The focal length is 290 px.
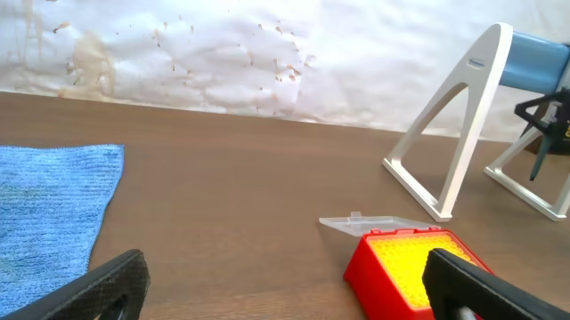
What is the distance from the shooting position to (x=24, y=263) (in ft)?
0.784

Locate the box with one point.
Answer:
[401, 261]

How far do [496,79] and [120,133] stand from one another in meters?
0.551

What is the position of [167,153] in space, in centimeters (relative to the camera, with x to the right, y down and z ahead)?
(-16.6, -1.2, 43.3)

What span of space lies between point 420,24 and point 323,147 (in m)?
0.367

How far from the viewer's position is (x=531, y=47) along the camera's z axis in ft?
1.492

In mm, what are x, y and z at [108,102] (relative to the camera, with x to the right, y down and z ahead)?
(-312, -107, 524)

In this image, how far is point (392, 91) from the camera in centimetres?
70.6

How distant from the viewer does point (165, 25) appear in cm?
50.2

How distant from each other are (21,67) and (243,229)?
0.468 metres

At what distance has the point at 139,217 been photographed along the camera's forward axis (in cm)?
31.6

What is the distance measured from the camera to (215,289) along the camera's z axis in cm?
26.4

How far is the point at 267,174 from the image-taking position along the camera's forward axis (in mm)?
448

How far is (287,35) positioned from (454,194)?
0.414 metres

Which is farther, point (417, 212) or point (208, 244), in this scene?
point (417, 212)

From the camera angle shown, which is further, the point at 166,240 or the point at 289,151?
the point at 289,151

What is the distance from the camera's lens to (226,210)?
1.178ft

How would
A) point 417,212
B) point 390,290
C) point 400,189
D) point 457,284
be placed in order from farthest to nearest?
point 400,189 > point 417,212 > point 390,290 > point 457,284
